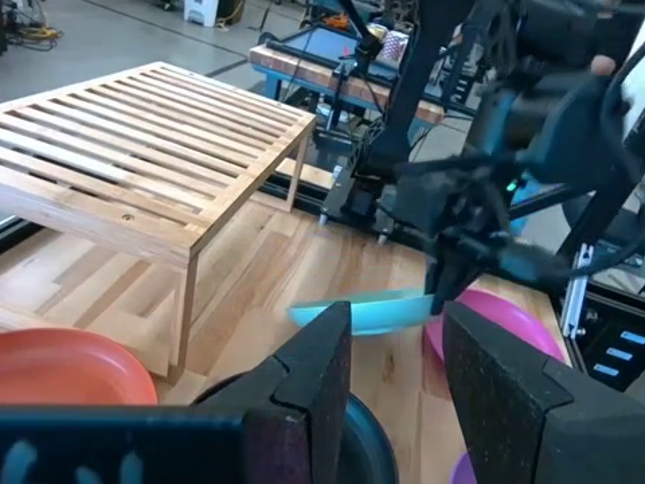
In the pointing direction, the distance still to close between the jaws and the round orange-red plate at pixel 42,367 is 23cm.
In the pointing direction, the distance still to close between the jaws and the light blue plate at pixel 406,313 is 26cm.
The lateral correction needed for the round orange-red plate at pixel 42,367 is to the left.
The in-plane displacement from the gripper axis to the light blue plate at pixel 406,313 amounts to 3cm right and 14cm down.
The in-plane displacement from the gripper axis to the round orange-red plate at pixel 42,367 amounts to 30cm left and 18cm down.
